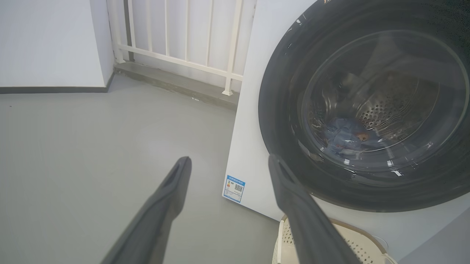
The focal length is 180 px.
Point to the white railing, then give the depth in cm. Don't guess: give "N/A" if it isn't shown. (x=186, y=36), 125.6 centimetres
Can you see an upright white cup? no
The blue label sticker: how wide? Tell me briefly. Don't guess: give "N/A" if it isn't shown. 6.5 centimetres or so.
